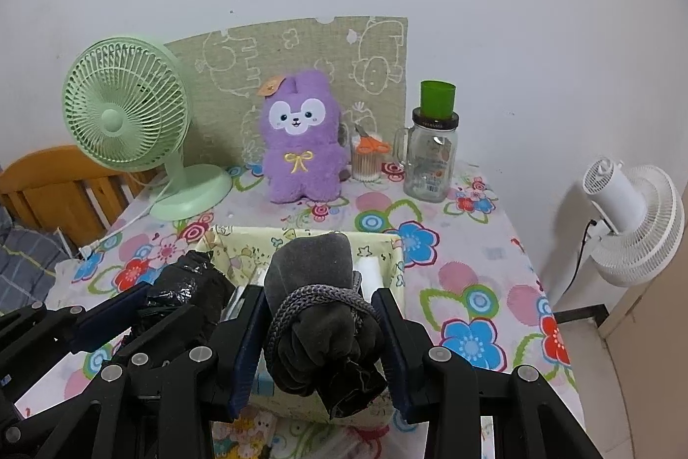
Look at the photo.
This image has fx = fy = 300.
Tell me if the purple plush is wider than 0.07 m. Yes
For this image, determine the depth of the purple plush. 0.454 m
